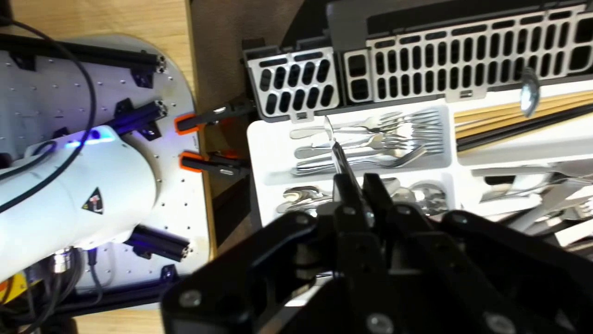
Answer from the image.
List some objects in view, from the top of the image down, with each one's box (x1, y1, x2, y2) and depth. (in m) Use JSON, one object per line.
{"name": "white cutlery tray", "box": [247, 80, 593, 226], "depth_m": 0.525}
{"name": "wooden chopstick", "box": [454, 91, 593, 123], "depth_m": 0.475}
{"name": "wooden chopstick", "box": [456, 92, 593, 131], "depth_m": 0.475}
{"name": "black orange clamp", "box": [175, 95, 257, 135], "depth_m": 0.523}
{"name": "wooden chopstick", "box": [456, 96, 593, 139], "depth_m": 0.469}
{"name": "black chopstick", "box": [457, 104, 593, 152], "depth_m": 0.483}
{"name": "wooden chopstick", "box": [457, 104, 593, 145], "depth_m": 0.460}
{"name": "silver fork", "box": [290, 110, 438, 139], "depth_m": 0.493}
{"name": "silver fork", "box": [381, 116, 442, 133], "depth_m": 0.480}
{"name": "silver fork", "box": [294, 134, 444, 159], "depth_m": 0.498}
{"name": "silver fork", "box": [291, 146, 427, 176], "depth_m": 0.497}
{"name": "black orange clamp", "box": [179, 151, 251, 179], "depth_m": 0.518}
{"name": "silver spoon", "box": [410, 183, 448, 216], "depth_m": 0.495}
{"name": "silver spoon", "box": [391, 187, 416, 203], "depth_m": 0.511}

